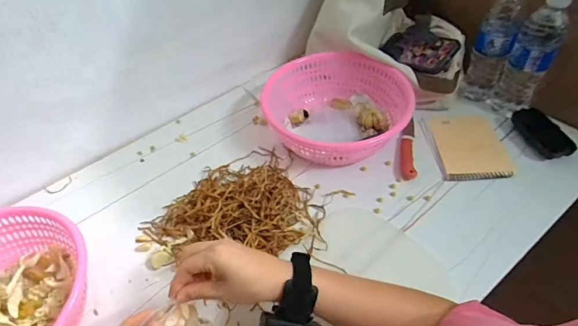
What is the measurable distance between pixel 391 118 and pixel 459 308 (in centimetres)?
38.4

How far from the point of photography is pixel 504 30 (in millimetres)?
664

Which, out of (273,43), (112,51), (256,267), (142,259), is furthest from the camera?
(273,43)

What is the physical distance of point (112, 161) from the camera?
69.0 centimetres

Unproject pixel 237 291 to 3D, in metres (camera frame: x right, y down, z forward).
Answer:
(-0.056, 0.137, 0.393)

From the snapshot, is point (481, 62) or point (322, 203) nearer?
point (322, 203)

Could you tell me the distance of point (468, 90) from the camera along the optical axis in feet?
2.520

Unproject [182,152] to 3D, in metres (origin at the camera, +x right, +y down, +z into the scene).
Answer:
(-0.200, -0.020, 0.694)

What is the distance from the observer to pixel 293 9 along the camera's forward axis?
78.5 cm

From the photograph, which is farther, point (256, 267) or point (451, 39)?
point (451, 39)

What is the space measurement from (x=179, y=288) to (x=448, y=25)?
639mm

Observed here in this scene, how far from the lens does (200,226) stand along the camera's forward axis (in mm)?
558

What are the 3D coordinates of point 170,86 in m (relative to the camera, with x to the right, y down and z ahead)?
(-0.230, -0.147, 0.719)

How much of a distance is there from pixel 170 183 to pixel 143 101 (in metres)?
0.175

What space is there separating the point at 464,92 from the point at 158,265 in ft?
2.123

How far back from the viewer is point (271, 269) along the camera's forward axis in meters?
0.396

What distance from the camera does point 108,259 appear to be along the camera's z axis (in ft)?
1.800

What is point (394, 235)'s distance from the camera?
1.803ft

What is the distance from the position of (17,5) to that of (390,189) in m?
0.596

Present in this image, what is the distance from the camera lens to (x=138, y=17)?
621 millimetres

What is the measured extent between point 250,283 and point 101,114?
0.450m

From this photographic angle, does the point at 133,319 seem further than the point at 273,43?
No

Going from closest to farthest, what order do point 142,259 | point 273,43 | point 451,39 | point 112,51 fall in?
point 142,259
point 112,51
point 451,39
point 273,43
